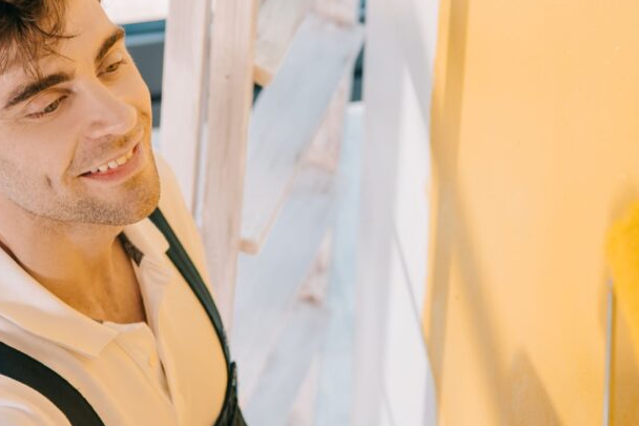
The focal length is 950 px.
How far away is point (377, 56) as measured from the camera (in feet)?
4.63

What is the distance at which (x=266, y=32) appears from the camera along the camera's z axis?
4.57ft

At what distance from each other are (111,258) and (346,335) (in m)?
1.63

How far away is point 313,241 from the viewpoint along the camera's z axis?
185 centimetres

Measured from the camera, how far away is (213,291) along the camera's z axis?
4.67 feet

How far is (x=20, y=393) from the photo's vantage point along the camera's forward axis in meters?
0.92

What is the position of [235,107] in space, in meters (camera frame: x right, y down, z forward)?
(-0.11, -0.14, 1.29)

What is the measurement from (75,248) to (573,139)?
0.59 meters

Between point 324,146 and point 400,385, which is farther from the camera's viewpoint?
point 324,146

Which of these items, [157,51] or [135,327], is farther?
[157,51]

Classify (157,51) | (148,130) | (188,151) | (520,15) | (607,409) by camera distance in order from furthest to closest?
(157,51) → (188,151) → (148,130) → (520,15) → (607,409)

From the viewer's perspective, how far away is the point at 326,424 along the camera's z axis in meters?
2.69

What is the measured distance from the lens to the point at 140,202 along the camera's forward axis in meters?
1.03

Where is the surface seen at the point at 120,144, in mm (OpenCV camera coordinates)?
(-210, -72, 1002)

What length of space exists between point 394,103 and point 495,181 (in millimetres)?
409

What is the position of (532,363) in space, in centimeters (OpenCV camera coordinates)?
(20, 14, 90)

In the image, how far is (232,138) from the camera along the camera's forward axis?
4.29 feet

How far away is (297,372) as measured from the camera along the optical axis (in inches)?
77.3

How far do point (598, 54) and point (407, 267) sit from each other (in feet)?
2.16

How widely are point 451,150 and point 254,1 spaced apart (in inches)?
13.3

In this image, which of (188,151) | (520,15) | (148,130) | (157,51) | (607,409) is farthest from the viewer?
(157,51)

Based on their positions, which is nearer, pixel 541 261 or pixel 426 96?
pixel 541 261

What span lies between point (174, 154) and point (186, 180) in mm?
42
